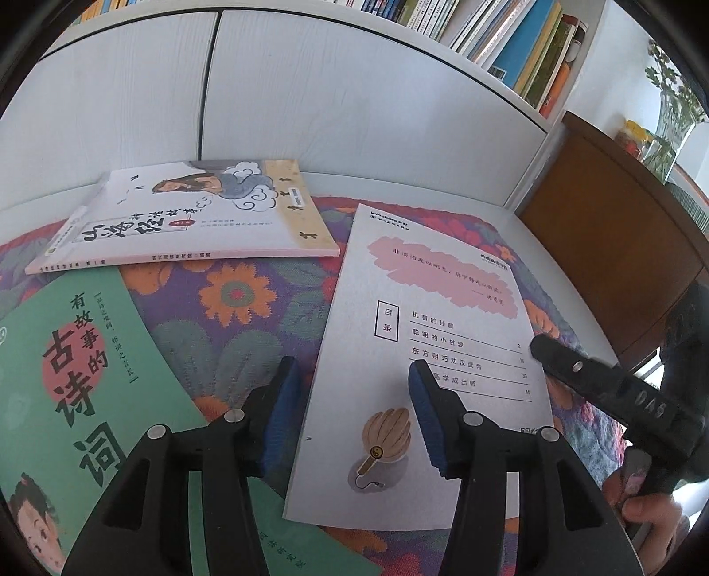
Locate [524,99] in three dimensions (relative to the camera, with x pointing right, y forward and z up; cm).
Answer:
(27.5, 28.2, 31.2)

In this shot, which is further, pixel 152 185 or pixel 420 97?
pixel 420 97

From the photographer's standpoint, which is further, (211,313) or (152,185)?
(152,185)

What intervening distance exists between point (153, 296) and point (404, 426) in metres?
0.142

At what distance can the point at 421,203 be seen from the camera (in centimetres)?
28.2

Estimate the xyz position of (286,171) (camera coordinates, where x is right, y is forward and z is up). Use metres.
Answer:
(-0.065, 0.246, 0.123)

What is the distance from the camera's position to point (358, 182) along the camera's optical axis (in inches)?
10.81

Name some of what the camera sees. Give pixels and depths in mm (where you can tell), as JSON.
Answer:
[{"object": "green poetry book", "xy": [66, 398]}, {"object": "floral woven cloth", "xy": [248, 310], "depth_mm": 131}, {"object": "white illustrated paperback", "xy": [186, 217], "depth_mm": 157}, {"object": "white tabletop", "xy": [533, 254], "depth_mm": 308}, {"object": "pale grey contents-page booklet", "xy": [443, 319], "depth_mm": 166}, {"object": "brown wooden panel", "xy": [611, 231]}]

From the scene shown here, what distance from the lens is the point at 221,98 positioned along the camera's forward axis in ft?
0.600

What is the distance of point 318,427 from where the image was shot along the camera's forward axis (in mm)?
105

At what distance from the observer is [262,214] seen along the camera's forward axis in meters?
0.181

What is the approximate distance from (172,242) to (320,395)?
123 millimetres

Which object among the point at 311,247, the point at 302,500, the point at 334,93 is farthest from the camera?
the point at 334,93

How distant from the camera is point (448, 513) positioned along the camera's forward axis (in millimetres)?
89

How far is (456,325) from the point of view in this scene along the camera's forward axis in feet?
0.546

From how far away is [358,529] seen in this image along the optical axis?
79 millimetres

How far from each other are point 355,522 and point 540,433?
78mm

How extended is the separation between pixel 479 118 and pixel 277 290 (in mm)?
342
